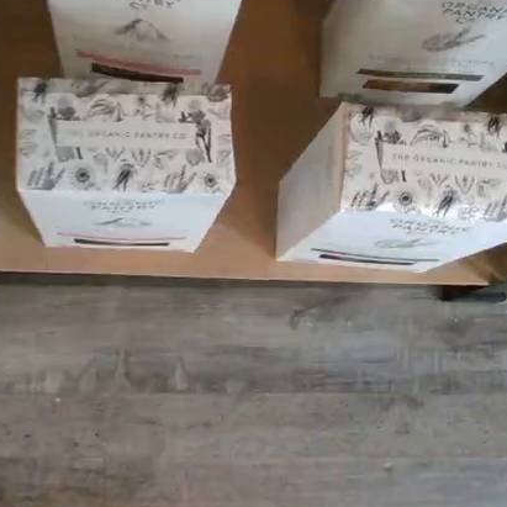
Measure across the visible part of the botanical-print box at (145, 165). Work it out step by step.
True size ≈ 12.0 cm
Edges: (17, 161), (234, 168)
Size in the image = √((234 − 17)² + (168 − 161)²) = 217 px
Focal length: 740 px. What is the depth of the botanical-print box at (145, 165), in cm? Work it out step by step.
Depth = focal length × true size / size in the image = 740 × 12.0 / 217 = 40.9 cm
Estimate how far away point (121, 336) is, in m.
0.653
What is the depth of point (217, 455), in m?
0.642
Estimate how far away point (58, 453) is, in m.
0.634
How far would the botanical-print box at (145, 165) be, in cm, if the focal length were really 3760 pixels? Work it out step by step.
Depth = focal length × true size / size in the image = 3760 × 12.0 / 217 = 207.9 cm
